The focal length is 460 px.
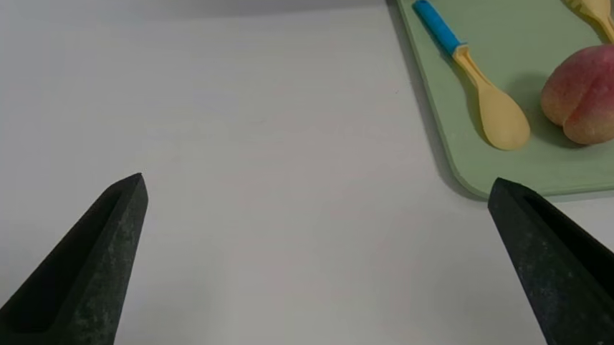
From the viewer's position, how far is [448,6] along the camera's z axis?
0.475 m

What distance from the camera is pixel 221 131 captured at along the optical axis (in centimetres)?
38.4

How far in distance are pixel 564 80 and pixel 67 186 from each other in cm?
39.5

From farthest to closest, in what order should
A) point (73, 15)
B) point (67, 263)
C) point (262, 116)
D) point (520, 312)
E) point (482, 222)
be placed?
point (73, 15), point (262, 116), point (482, 222), point (520, 312), point (67, 263)

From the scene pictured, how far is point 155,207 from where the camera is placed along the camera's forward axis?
1.133 feet

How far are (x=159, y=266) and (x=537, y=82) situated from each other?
36.3 centimetres

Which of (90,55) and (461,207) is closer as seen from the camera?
(461,207)

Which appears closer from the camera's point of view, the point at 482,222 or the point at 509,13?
the point at 482,222

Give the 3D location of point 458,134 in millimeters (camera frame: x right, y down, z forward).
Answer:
(126, -31, 395)

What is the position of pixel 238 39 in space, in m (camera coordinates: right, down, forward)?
(-0.064, -0.124, 0.438)

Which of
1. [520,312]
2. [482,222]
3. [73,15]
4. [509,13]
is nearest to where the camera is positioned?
[520,312]

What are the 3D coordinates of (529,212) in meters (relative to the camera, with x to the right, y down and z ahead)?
(0.053, 0.010, 0.112)

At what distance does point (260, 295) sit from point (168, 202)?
101 millimetres

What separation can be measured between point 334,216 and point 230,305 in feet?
0.337

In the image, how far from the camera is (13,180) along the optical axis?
13.70 inches

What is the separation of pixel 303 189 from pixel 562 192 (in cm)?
20.5

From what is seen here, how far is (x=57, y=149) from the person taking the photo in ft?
1.195

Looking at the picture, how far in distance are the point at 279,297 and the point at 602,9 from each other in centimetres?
41.6

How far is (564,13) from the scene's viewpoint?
0.481 meters

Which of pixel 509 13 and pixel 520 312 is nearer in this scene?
pixel 520 312

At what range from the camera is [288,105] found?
1.322 ft

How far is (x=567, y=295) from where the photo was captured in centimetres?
9.5

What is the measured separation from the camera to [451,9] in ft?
1.553
